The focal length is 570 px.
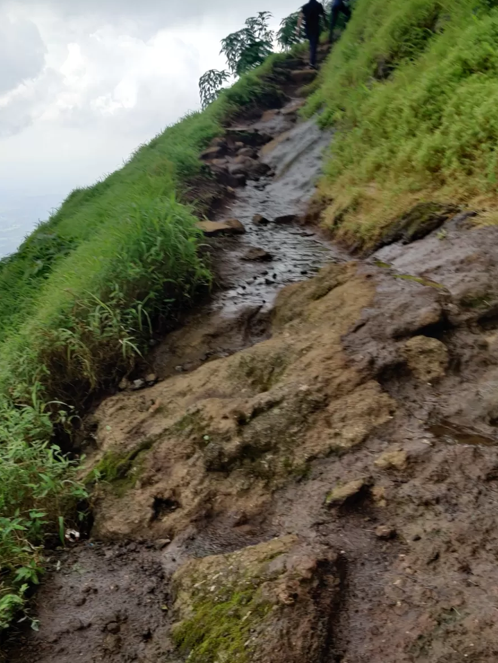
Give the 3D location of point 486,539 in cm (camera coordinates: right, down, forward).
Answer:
(112, 98, 263)

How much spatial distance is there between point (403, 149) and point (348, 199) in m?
0.96

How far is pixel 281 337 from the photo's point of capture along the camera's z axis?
475cm

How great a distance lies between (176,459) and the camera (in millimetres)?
3900

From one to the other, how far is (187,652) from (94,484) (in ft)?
5.55

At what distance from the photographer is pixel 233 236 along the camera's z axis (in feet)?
24.1

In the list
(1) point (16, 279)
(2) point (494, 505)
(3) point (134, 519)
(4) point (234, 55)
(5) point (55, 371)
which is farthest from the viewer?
(4) point (234, 55)

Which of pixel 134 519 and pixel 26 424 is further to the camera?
pixel 26 424

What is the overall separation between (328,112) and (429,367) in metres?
7.74

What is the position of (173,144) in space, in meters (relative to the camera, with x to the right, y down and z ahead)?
(-1.57, -3.86, 12.15)

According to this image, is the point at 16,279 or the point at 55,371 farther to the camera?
the point at 16,279

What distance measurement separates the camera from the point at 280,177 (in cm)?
1047

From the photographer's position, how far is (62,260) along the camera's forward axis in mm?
8414

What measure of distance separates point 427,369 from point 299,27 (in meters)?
17.2

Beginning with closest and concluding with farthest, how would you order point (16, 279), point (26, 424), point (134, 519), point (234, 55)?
1. point (134, 519)
2. point (26, 424)
3. point (16, 279)
4. point (234, 55)

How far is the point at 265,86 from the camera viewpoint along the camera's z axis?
16313mm

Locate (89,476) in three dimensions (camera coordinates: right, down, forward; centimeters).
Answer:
(-115, 105, 408)

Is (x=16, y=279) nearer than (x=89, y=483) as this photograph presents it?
No

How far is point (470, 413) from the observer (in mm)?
3408

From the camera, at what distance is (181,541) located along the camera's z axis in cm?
341

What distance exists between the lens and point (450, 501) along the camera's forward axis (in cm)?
288

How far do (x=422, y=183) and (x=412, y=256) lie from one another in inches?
48.8

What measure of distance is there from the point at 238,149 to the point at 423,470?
10363 mm
